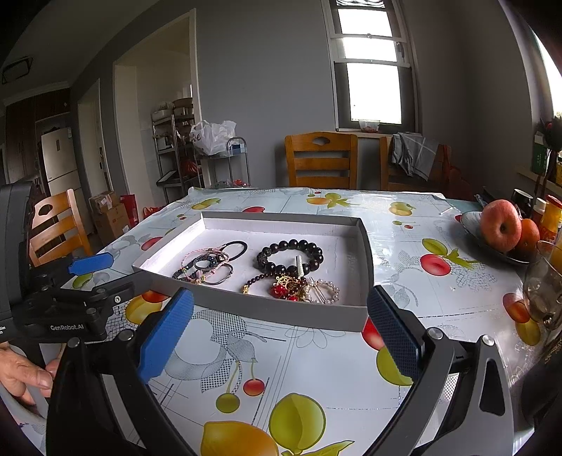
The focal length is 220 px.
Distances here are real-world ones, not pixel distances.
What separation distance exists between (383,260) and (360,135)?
1032mm

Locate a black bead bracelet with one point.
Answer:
[290, 256]

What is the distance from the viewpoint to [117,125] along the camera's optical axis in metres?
1.556

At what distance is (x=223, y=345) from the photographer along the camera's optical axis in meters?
0.179

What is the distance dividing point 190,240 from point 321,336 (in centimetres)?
28.2

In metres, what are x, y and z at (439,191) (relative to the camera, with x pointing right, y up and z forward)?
(0.855, 0.205, 0.896)

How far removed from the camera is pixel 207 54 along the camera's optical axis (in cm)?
107.6

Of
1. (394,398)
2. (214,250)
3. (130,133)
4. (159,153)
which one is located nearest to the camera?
(394,398)

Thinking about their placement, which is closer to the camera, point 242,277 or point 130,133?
point 242,277

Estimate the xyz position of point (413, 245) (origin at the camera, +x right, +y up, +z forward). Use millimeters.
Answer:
(219, -25, 300)

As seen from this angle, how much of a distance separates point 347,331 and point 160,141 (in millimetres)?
2697

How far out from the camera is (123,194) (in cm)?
193.8

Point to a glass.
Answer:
[544, 298]

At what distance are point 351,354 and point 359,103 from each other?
138.2 cm

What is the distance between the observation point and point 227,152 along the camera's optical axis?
3.765 ft

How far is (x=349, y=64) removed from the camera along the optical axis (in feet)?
3.280

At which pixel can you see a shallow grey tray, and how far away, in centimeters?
(281, 312), 19.1 centimeters

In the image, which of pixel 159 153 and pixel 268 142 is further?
pixel 159 153

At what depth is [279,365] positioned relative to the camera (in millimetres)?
159

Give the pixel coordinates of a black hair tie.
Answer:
[243, 250]

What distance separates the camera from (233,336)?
18.9 centimetres
